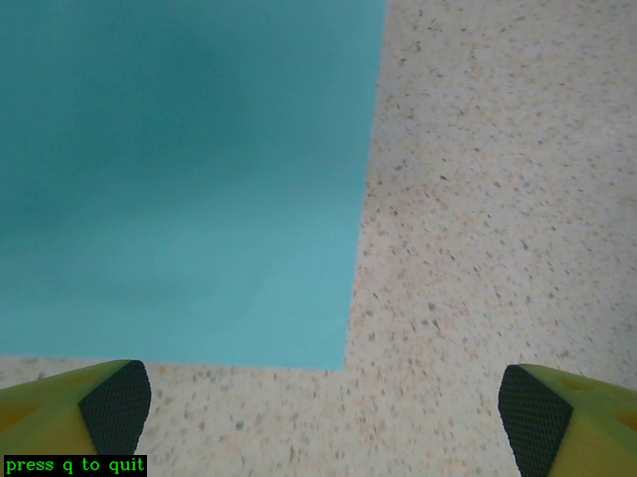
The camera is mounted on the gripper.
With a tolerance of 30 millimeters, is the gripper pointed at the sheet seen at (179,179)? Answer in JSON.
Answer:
{"estimate": false}
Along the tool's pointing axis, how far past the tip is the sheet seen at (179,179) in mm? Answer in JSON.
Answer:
{"estimate_mm": 84}
